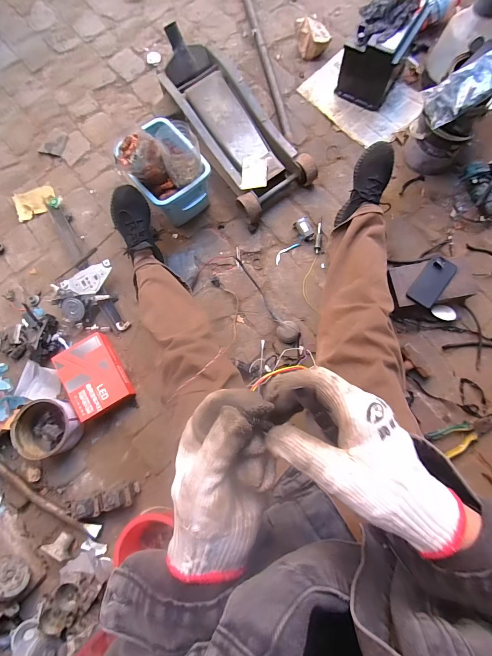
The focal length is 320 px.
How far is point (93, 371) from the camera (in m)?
0.895
